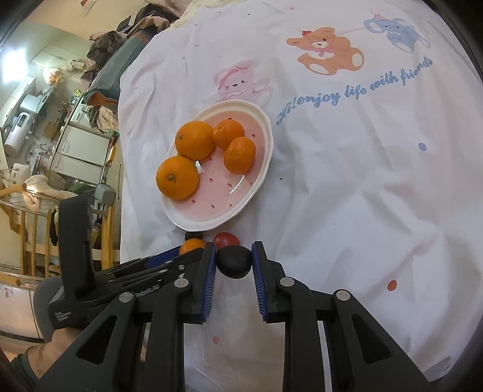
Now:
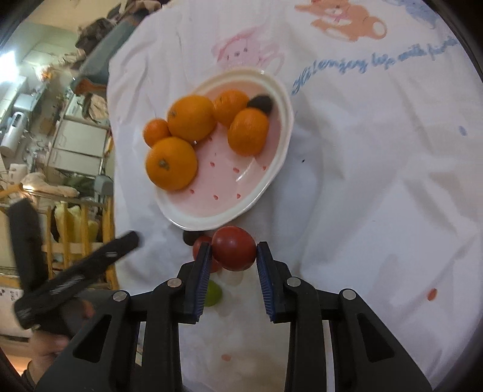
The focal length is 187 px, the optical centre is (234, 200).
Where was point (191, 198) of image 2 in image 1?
[192, 207]
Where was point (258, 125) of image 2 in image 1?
[247, 150]
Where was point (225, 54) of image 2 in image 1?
[224, 84]
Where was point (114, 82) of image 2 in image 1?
[125, 99]
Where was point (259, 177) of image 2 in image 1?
[246, 190]
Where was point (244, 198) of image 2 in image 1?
[234, 207]
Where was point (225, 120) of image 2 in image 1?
[222, 144]
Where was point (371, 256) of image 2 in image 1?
[331, 251]
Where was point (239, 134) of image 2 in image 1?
[232, 157]
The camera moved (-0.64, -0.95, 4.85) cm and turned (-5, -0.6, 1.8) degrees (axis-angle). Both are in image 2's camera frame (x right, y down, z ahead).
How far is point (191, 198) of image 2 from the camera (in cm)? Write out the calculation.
Match in image 1: (192, 207)
Lens distortion: small
With the camera's turn undone = (192, 207) rotated by (5, 0.6, -1.8) degrees = (194, 192)
Parallax in y = 192 - 198 = -6 px, too small to triangulate
Estimated depth: about 21.9 cm
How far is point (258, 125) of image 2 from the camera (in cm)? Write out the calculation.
Match in image 1: (247, 150)
Lens distortion: too large to triangulate
Estimated depth: about 14.8 cm
